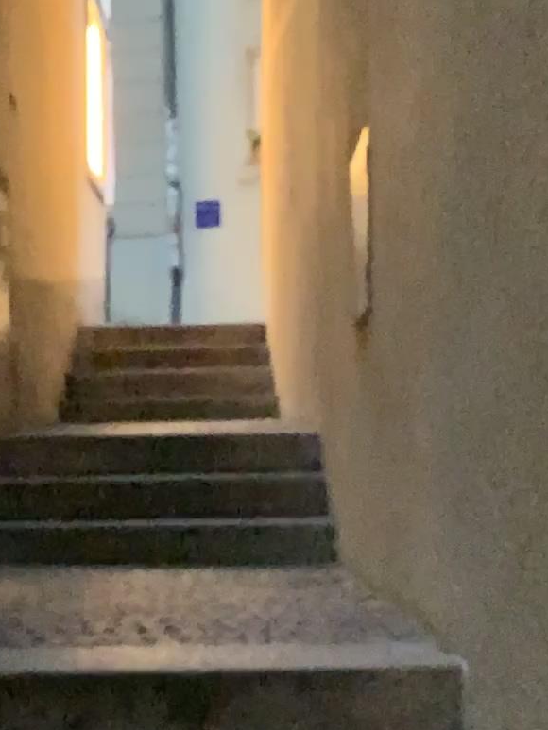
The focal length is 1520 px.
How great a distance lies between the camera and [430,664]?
9.21 feet

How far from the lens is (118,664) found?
2822 mm

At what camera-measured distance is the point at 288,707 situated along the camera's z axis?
2755mm

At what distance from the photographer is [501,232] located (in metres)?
2.45

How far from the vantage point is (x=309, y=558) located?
4.92m

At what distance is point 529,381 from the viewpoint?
2.25m
